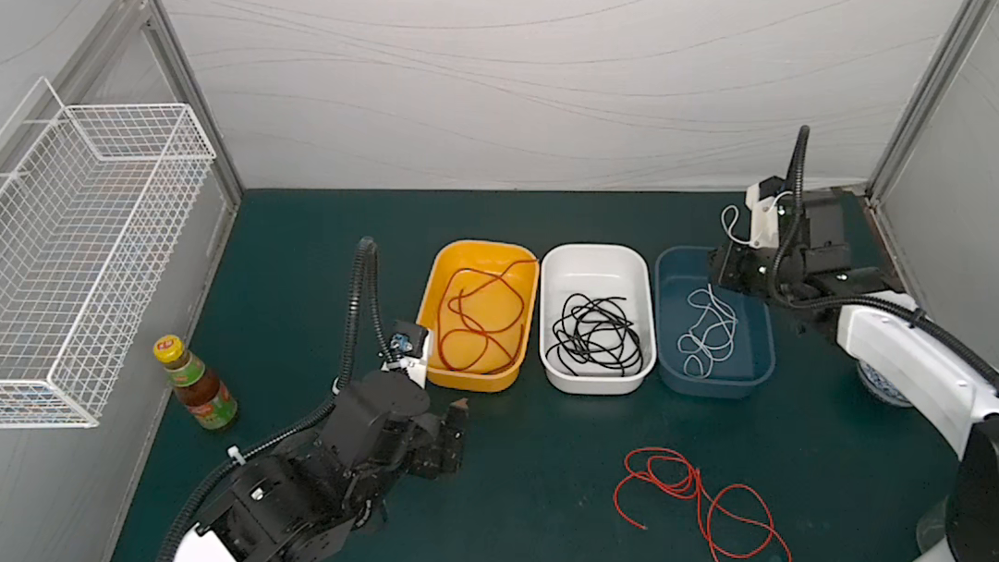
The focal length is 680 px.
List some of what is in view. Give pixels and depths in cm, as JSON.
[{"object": "tangled cable bundle", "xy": [735, 524], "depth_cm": 85.8}, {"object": "white wire basket", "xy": [28, 297], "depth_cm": 69.3}, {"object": "sauce bottle yellow cap", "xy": [200, 390], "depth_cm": 85.3}]
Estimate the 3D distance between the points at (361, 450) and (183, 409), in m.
0.50
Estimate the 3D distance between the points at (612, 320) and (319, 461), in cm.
60.9
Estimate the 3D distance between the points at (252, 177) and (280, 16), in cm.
33.8
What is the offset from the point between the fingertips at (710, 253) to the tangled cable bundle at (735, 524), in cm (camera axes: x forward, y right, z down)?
-5.7, 1.7, 34.4
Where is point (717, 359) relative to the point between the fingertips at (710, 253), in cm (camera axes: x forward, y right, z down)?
9.0, 3.5, 15.7
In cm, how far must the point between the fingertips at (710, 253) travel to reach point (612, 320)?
21.1
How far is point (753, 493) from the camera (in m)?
0.88
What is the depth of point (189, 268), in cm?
113.6
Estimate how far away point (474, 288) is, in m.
1.08
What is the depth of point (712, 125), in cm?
114.4
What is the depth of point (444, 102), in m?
1.11
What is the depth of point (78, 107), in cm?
76.9
